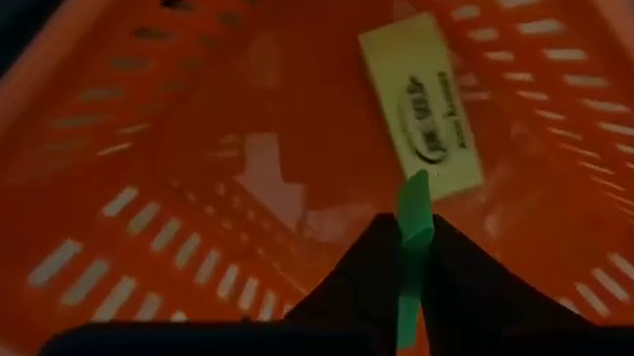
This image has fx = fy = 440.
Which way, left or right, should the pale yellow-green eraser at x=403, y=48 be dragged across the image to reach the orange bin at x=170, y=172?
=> Left
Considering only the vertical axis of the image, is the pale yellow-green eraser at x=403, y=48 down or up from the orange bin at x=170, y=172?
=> Up
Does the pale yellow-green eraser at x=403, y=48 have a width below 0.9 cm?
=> No
